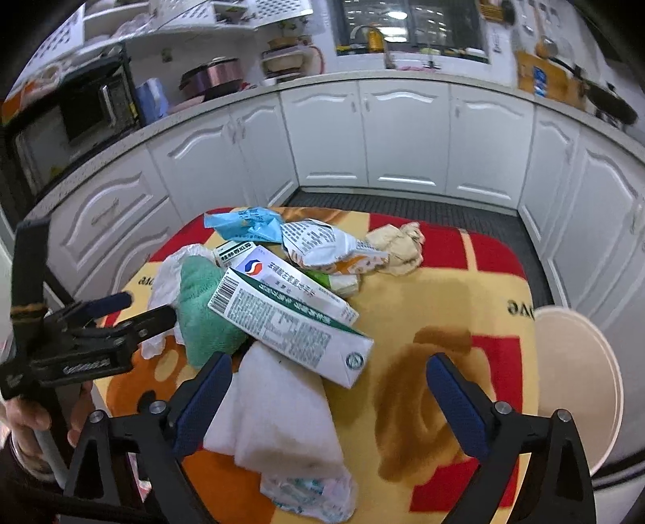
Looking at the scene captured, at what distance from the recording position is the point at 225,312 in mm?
169

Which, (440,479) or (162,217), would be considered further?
(162,217)

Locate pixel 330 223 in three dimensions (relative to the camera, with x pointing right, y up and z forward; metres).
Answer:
(0.009, 0.090, 0.347)

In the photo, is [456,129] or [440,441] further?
[456,129]

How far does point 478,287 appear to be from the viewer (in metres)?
0.230

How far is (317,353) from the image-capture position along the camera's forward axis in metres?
0.154

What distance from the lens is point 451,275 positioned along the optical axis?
9.76 inches

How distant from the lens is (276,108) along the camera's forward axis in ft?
3.642

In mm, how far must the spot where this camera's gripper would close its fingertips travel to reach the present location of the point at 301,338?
32

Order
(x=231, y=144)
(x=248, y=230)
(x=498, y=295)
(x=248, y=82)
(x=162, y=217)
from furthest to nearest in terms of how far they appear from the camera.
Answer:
1. (x=248, y=82)
2. (x=231, y=144)
3. (x=162, y=217)
4. (x=248, y=230)
5. (x=498, y=295)

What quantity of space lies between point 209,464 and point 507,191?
159.3cm

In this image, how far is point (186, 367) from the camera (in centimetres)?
21.9

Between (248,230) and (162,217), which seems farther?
(162,217)

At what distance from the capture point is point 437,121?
0.951m

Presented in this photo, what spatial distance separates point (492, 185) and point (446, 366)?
1447mm

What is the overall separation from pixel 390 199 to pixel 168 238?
3.851 ft

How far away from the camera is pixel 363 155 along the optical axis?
1.256 m

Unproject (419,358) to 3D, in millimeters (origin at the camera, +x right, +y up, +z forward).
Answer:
(81, -61, 194)

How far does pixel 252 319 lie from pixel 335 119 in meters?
1.345

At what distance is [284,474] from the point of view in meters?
0.108

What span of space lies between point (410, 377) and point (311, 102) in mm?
1413

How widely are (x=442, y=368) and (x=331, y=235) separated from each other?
0.518 feet

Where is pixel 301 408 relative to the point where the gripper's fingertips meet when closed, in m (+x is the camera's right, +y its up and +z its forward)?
(-0.015, -0.035, 0.004)

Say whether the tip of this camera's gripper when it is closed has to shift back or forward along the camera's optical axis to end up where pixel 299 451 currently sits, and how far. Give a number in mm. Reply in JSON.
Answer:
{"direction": "back", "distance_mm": 24}

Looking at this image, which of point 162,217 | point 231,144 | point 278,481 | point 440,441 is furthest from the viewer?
point 231,144

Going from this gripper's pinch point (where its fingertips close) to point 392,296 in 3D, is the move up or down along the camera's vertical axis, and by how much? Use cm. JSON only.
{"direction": "up", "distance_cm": 2.7}

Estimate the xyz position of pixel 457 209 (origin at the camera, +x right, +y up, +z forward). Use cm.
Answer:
(75.9, 44.0, 122.7)
